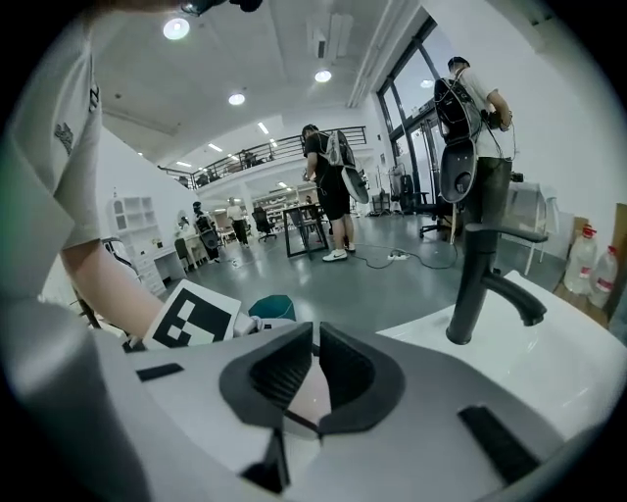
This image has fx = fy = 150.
[request] Okay, the point at (312, 277) versus the point at (300, 260): which one's closer to the camera? Use a full sentence.
[reply] Of the point at (312, 277) and the point at (300, 260), nearest the camera position is the point at (312, 277).
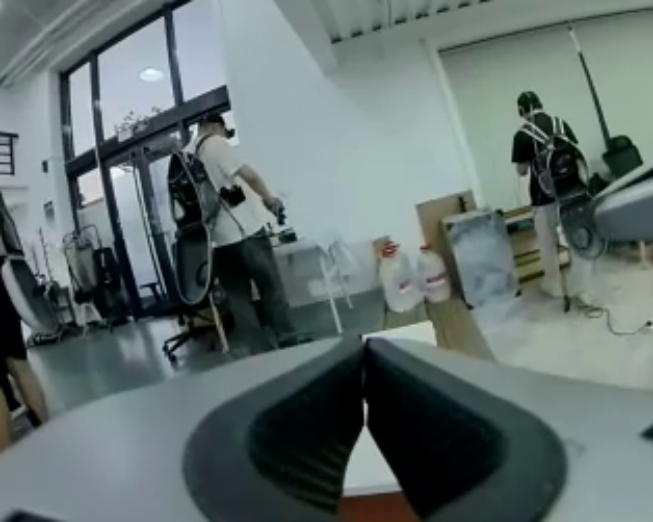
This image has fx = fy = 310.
[request] Okay, the point at (602, 300) versus the point at (620, 364): which one's closer to the camera? Use a full sentence.
[reply] Of the point at (602, 300) and the point at (620, 364), nearest the camera position is the point at (620, 364).
